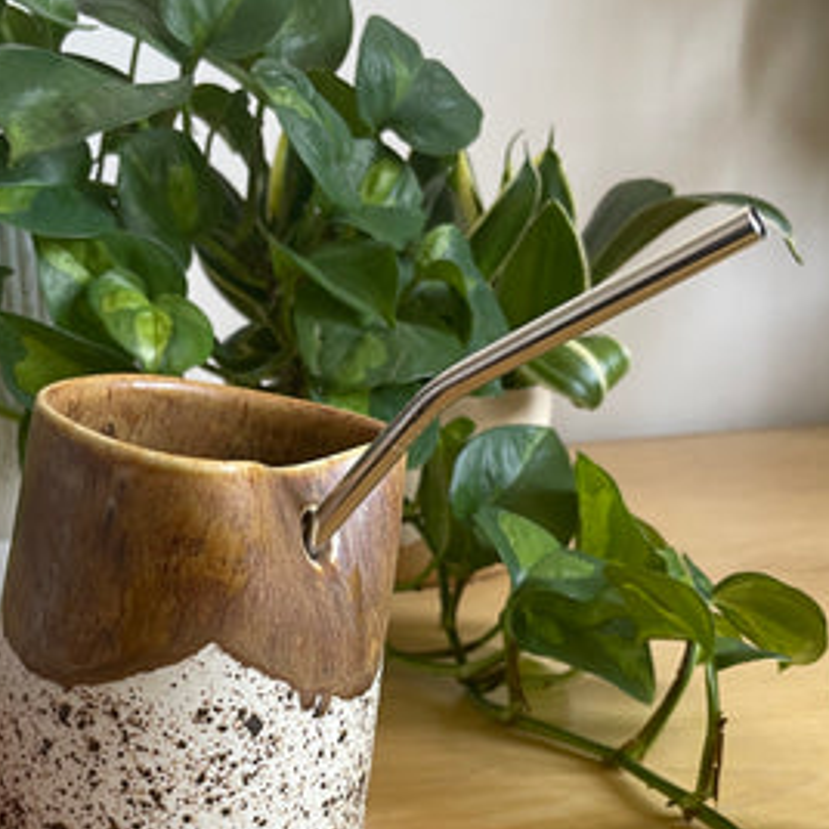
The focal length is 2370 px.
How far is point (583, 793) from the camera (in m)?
0.688
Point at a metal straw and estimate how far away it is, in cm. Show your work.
Location: (515, 357)
Edges: (304, 518), (750, 208)
Apparent size = sqrt((750 - 304)^2 + (518 - 208)^2) = 543 px
Real size ≈ 10.4 cm
Depth = focal length * real size / apparent size = 2370 * 10.4 / 543 = 45.4 cm
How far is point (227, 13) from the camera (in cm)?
65.2
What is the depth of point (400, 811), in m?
0.675
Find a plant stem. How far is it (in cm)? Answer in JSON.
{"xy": [719, 827], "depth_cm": 65.0}
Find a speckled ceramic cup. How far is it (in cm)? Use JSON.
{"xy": [184, 672], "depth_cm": 50.4}
